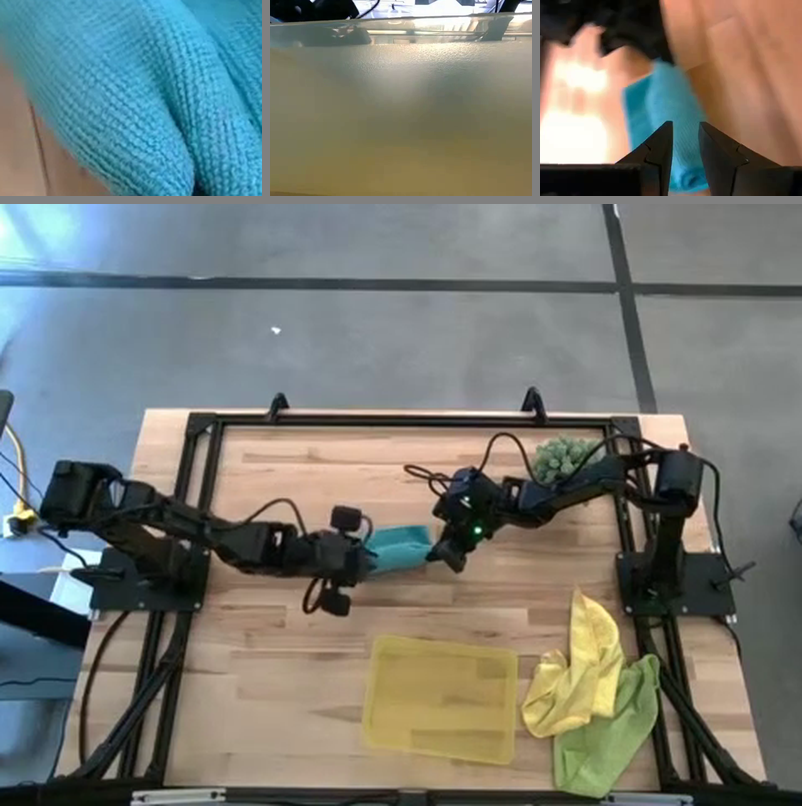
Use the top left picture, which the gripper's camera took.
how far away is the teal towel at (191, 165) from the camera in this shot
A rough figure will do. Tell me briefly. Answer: The camera sees the teal towel at (191, 165) at a depth of 10 cm.
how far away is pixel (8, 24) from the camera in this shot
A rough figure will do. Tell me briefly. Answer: The camera sees pixel (8, 24) at a depth of 14 cm.
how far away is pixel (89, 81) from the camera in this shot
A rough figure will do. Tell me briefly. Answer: The camera sees pixel (89, 81) at a depth of 11 cm.
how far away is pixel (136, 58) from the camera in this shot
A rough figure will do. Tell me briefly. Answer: The camera sees pixel (136, 58) at a depth of 12 cm.
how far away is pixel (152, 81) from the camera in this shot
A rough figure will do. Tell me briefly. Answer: The camera sees pixel (152, 81) at a depth of 11 cm.
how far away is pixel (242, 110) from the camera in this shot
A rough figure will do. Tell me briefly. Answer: The camera sees pixel (242, 110) at a depth of 11 cm.
